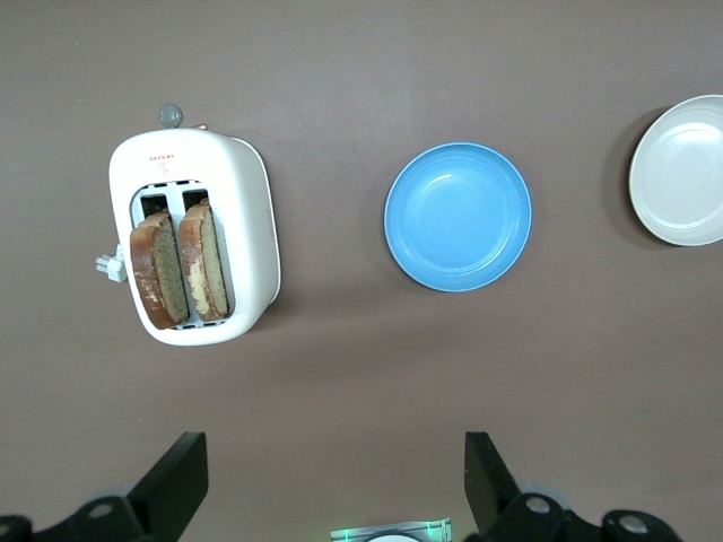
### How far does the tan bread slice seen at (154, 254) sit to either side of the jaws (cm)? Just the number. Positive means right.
-17.7

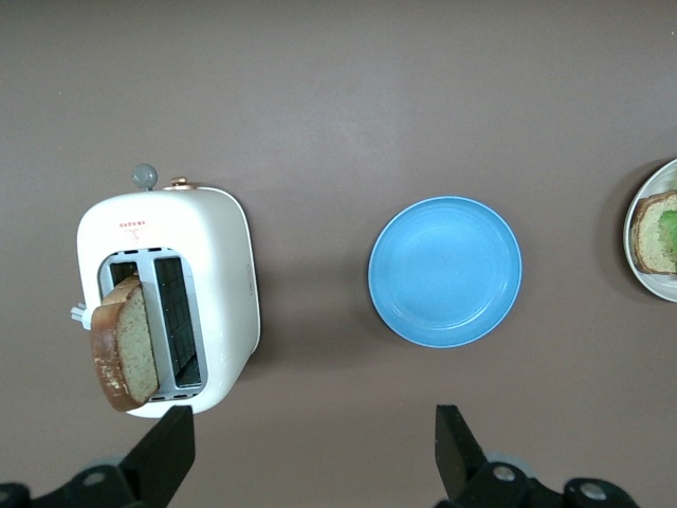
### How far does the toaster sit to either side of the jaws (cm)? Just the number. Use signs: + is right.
-13.8

